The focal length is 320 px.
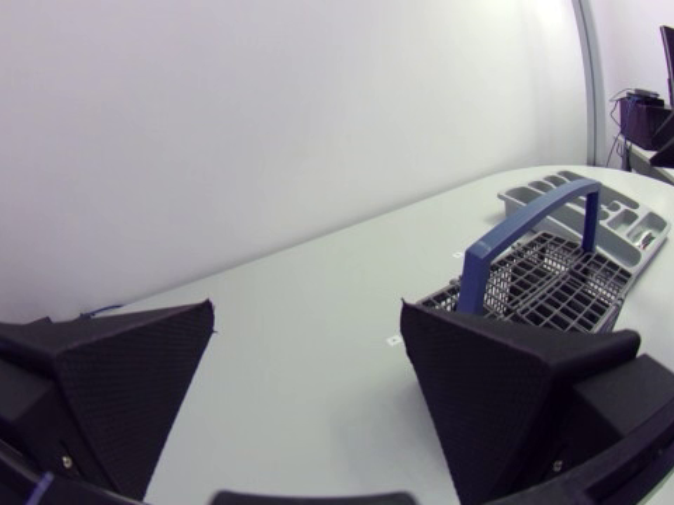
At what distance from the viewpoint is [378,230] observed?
27.90 inches

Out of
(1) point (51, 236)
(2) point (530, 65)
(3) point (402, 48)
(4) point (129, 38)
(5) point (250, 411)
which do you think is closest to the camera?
(5) point (250, 411)

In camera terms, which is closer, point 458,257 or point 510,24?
point 458,257

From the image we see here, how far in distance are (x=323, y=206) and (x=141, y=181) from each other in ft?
1.344

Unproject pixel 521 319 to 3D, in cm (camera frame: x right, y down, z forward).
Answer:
(16.6, 6.2, 24.8)

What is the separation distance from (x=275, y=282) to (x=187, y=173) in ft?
0.939

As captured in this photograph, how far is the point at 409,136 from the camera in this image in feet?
2.448

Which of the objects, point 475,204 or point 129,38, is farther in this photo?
point 475,204

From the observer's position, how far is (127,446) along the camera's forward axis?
1.99 inches

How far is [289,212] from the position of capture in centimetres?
70.1

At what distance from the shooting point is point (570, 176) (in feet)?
2.132

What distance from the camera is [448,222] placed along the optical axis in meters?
0.679

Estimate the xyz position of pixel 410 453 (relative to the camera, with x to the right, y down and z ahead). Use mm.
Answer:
(77, 204, 270)

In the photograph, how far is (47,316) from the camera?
1.771ft

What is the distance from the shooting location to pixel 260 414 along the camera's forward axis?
0.344 m

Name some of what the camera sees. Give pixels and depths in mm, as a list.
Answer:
- basket [537,267]: 294 mm

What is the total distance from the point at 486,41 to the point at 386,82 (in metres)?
0.410

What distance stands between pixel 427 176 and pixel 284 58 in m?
0.472
